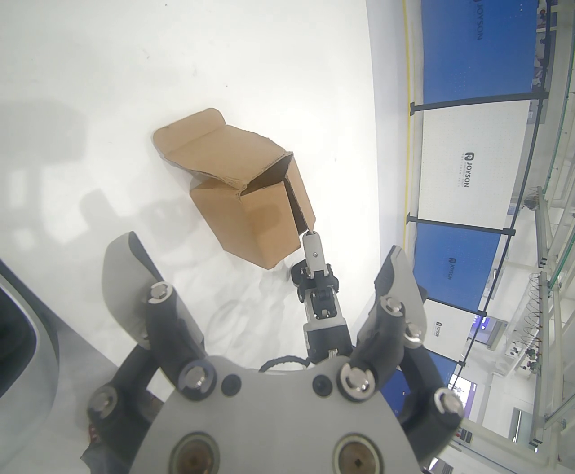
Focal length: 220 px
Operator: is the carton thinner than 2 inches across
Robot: No
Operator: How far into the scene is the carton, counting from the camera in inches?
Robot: 6.7
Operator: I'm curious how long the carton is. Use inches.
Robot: 6.4
